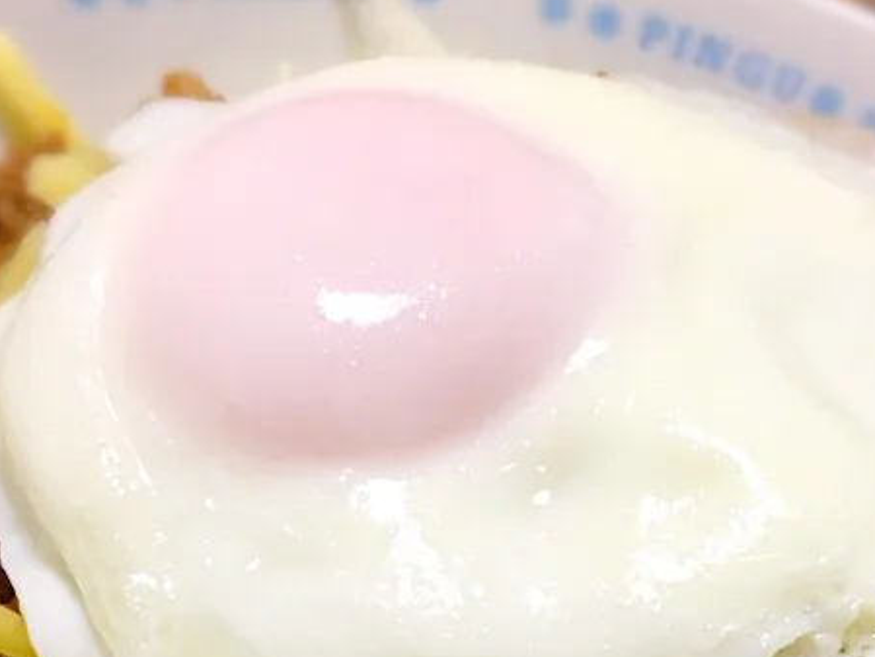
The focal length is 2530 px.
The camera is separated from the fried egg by 231 mm.
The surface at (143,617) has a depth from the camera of 225 mm.
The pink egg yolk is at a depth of 232 mm.
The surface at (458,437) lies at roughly 231 mm from the camera.
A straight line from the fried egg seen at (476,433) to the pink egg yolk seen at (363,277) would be 18 mm long.
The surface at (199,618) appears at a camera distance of 225 mm.
